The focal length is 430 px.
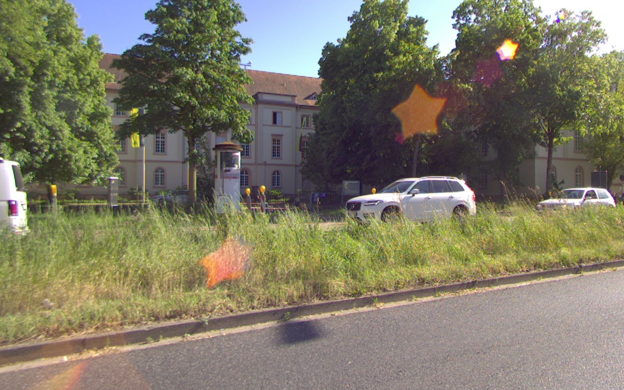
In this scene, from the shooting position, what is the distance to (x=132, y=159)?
52.6m

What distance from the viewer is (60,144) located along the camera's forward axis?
120ft

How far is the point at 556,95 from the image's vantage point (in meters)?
27.1

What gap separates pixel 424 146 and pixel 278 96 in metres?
27.3

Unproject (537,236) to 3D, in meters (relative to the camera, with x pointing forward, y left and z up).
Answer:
(7.49, -4.08, -0.72)

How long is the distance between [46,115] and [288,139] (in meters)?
28.7

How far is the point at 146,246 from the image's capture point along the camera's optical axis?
5.43 metres

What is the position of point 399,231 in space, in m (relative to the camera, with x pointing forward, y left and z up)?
(7.04, -1.45, -0.57)

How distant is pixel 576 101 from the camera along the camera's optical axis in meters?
28.2

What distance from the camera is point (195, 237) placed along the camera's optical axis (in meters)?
5.83

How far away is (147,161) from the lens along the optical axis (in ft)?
173

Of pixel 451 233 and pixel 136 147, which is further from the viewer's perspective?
pixel 136 147

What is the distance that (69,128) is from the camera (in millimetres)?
41694

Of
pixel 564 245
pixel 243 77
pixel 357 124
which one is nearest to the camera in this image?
pixel 564 245

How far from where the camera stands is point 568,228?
8617mm

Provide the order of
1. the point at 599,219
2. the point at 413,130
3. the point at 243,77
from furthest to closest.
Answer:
the point at 413,130
the point at 243,77
the point at 599,219

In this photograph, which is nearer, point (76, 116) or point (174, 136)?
point (76, 116)

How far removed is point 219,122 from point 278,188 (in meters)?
33.0

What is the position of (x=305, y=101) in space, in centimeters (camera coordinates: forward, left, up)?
(5922, 82, 1245)

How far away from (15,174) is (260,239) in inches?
270

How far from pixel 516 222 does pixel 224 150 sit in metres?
18.5

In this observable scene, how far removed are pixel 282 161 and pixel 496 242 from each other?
51.5 m

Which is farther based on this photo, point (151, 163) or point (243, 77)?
point (151, 163)
